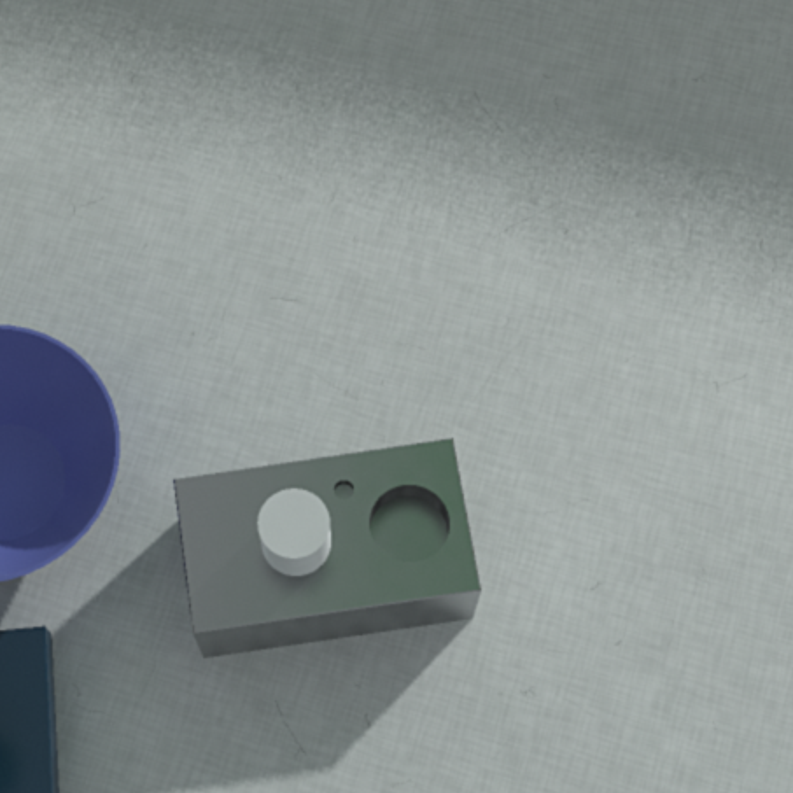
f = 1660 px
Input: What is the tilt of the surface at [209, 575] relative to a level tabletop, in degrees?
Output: around 0 deg
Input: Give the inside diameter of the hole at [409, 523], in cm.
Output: around 2.8 cm
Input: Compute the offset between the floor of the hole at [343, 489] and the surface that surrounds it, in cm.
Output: around 0.5 cm
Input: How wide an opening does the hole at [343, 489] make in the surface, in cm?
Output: around 0.7 cm
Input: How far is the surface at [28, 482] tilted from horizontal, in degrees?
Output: around 0 deg
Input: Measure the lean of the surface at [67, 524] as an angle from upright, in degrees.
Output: around 36 deg
